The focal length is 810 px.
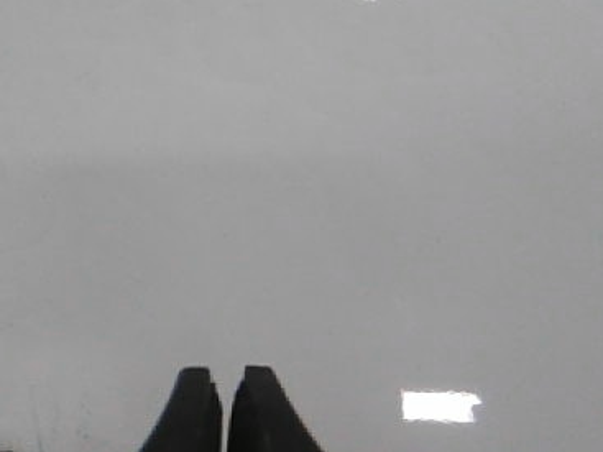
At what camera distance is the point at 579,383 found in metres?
0.165

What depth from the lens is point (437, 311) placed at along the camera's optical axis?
16.8 cm

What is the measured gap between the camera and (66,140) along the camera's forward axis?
0.564 feet

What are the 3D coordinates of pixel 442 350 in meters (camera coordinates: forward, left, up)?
(0.167, -0.028, -0.025)

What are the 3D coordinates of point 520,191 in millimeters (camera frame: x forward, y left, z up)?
(170, -44, 7)

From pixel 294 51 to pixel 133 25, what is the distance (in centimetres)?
3.6

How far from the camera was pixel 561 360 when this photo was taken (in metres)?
0.165

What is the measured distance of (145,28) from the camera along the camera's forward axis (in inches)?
6.84

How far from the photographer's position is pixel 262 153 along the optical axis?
171 millimetres

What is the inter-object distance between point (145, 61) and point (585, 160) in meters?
0.094

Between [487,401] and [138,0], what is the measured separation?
111 mm

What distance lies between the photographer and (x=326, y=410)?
166 mm

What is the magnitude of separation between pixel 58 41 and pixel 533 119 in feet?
0.337

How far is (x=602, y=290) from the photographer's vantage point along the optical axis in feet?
0.547

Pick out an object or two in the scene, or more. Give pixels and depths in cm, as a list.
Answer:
- whiteboard [191,132]: 17.1 cm
